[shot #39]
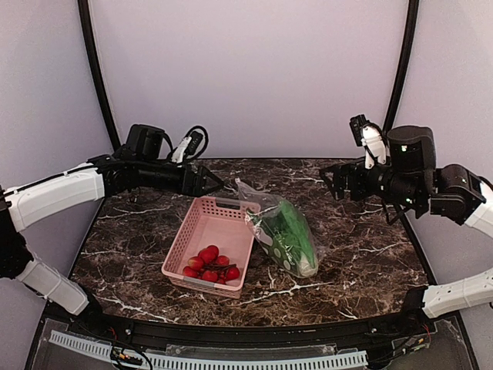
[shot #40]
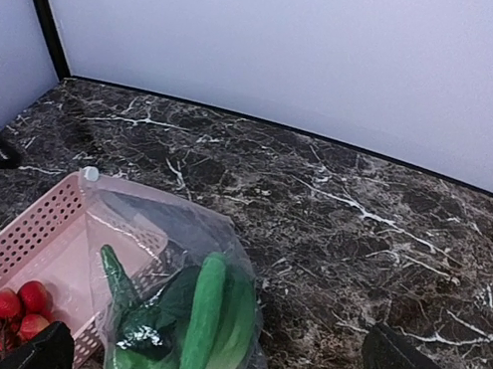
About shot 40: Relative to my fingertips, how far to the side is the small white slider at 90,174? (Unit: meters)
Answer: left by 0.131m
